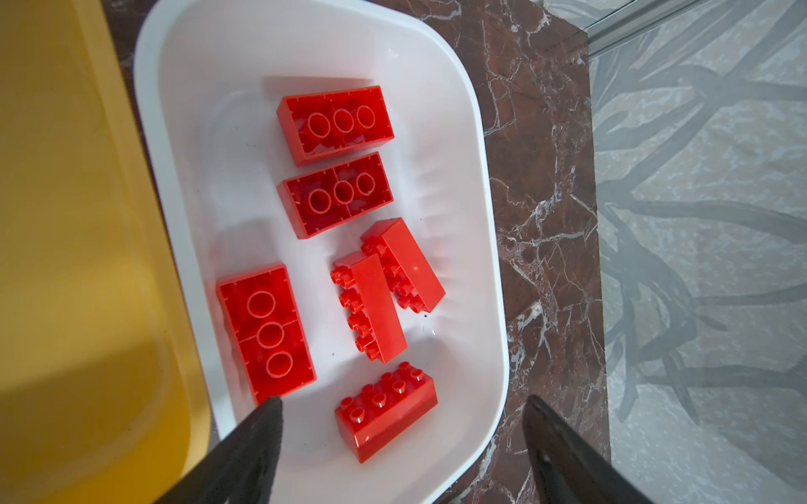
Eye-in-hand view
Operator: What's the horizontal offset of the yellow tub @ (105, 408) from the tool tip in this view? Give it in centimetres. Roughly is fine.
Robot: 13 left
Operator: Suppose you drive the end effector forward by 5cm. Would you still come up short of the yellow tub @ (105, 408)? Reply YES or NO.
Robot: NO
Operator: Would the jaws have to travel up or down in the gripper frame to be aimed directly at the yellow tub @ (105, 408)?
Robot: down
